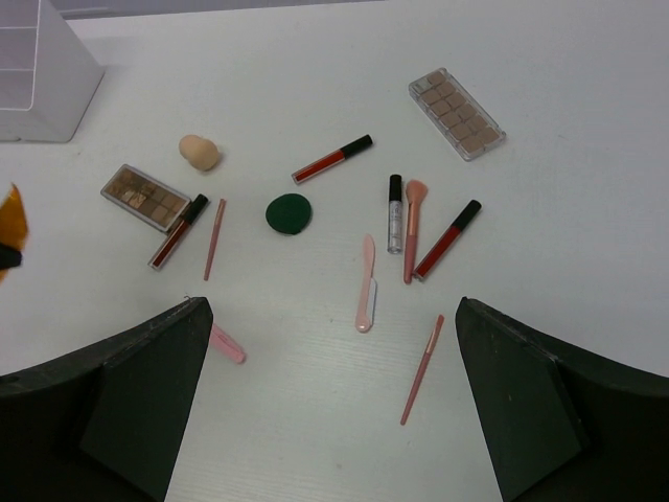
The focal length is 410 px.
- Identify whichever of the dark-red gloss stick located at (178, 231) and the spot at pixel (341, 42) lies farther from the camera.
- the spot at pixel (341, 42)
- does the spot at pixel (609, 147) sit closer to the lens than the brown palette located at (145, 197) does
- yes
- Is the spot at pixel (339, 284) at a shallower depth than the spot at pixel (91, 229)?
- yes
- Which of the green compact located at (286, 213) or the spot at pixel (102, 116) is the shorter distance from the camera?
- the green compact located at (286, 213)
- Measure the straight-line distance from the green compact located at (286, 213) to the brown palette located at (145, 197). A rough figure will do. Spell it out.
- nineteen centimetres
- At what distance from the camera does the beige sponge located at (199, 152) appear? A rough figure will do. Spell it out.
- forty-nine centimetres
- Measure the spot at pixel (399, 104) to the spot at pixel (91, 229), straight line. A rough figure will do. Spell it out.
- forty-two centimetres
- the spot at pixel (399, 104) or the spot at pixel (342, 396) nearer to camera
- the spot at pixel (342, 396)
